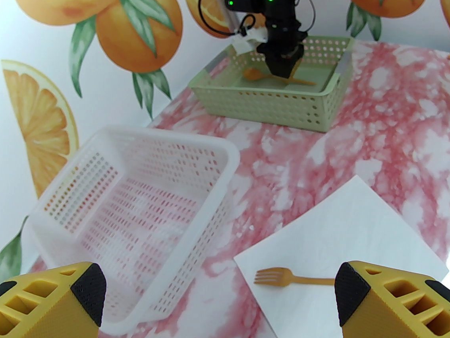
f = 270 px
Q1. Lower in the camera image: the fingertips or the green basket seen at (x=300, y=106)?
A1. the fingertips

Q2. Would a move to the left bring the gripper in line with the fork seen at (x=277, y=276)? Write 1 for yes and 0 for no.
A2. 0

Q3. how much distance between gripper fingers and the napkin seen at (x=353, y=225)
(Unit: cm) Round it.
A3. 26 centimeters

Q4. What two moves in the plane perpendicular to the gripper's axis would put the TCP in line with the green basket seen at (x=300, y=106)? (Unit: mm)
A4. 144 millimeters to the right / 40 millimeters down

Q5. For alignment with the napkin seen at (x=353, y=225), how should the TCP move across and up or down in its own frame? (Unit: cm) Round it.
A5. 18 centimeters to the right / 13 centimeters down

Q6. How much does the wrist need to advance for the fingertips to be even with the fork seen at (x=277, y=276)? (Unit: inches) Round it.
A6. 4 inches

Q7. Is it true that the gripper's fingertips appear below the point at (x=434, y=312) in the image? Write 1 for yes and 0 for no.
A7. 0

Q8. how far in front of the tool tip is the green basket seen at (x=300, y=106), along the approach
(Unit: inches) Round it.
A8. 12 inches

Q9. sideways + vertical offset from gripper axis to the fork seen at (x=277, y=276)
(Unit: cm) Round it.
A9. 8 centimeters to the right / 17 centimeters down

